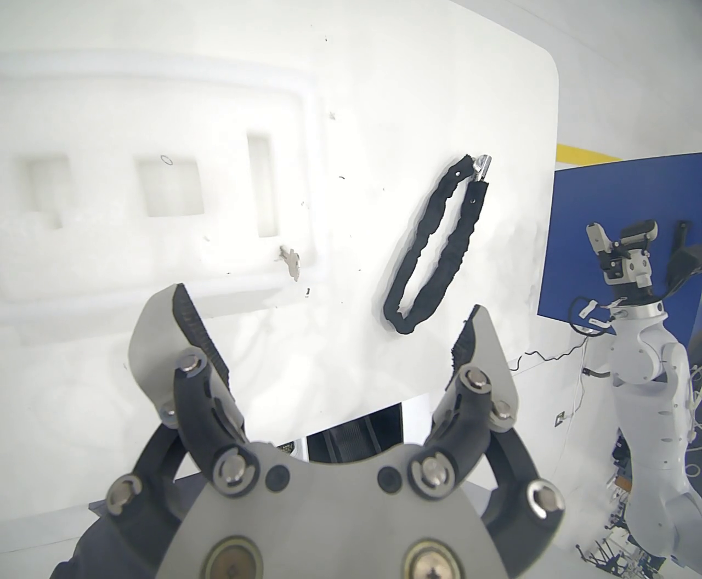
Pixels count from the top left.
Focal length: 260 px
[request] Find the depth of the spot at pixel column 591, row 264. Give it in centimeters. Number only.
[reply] 60.0
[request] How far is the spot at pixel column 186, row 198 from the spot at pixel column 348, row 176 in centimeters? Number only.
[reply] 18.2
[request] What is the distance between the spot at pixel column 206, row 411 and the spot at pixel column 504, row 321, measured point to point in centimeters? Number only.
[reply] 57.2
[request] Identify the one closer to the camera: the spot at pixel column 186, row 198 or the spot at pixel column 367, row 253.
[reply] spot at pixel column 186, row 198
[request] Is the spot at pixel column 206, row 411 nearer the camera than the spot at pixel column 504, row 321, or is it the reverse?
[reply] spot at pixel column 206, row 411
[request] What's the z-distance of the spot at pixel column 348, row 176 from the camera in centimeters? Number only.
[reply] 31.9
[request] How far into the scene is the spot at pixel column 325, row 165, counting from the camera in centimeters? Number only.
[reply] 30.4
